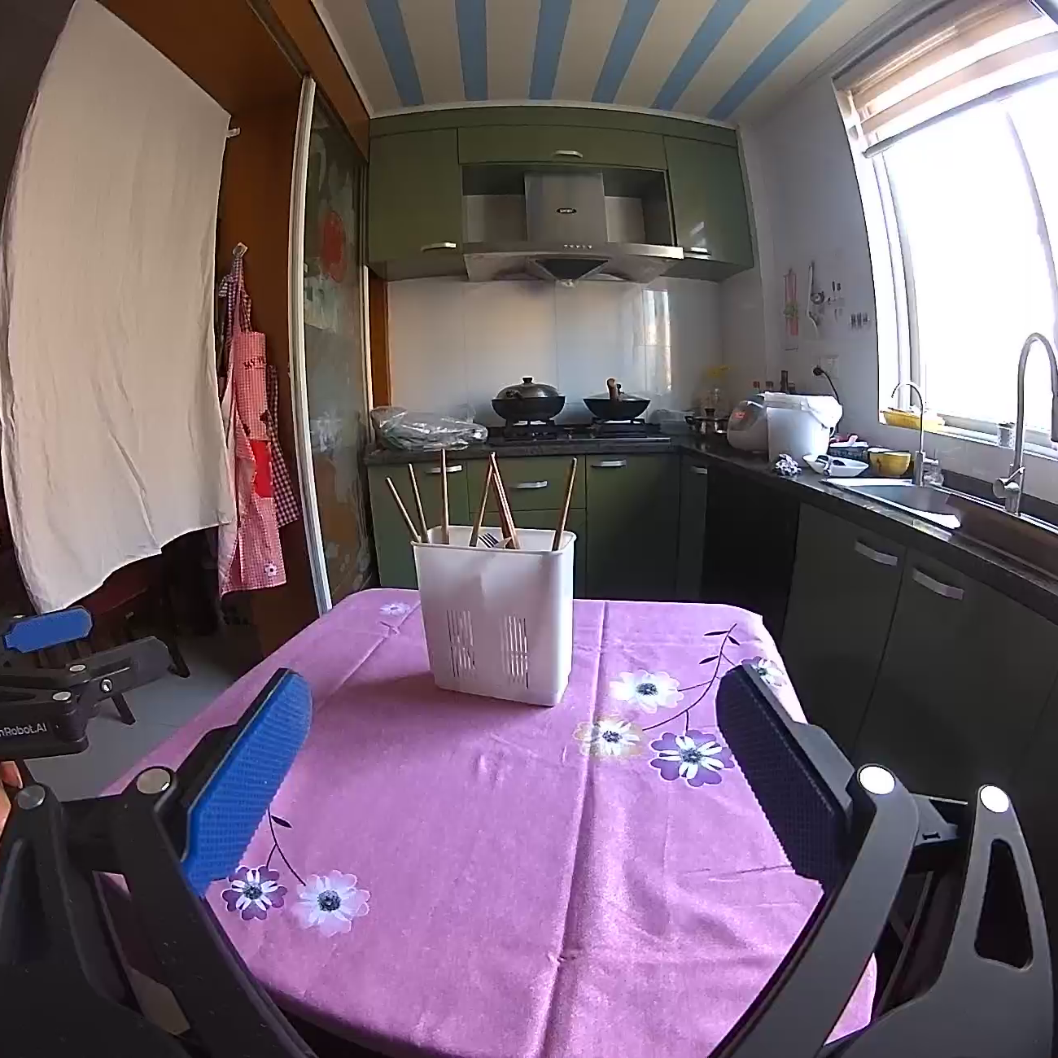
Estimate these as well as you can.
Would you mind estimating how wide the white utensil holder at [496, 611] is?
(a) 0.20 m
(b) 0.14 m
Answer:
b
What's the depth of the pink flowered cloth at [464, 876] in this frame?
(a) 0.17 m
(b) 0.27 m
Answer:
b
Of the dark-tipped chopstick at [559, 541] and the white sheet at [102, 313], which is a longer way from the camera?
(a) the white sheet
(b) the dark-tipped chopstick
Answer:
a
